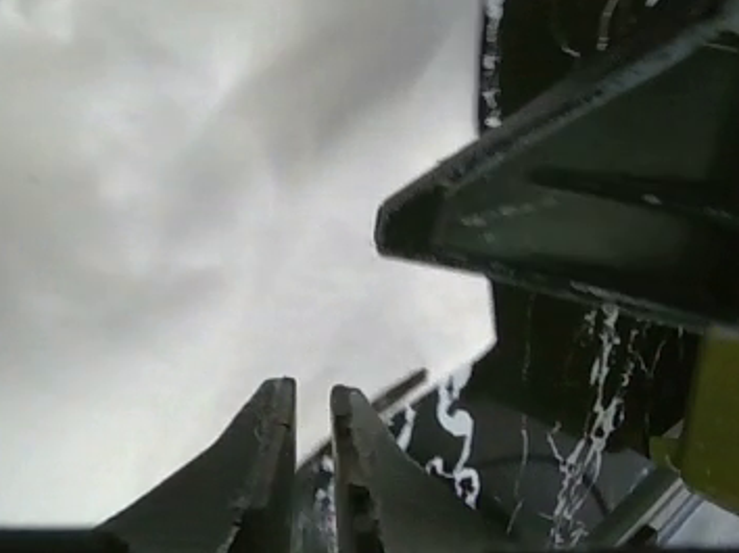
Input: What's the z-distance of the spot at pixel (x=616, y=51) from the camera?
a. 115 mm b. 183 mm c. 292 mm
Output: b. 183 mm
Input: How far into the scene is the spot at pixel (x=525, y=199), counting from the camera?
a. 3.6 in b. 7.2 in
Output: b. 7.2 in
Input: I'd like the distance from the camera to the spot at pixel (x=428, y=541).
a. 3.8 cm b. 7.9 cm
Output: b. 7.9 cm
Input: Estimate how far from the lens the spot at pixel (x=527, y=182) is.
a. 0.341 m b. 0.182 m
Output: b. 0.182 m
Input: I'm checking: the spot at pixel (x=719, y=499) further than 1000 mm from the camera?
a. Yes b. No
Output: b. No
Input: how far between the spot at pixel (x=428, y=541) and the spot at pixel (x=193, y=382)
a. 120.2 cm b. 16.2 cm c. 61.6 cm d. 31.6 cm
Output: b. 16.2 cm
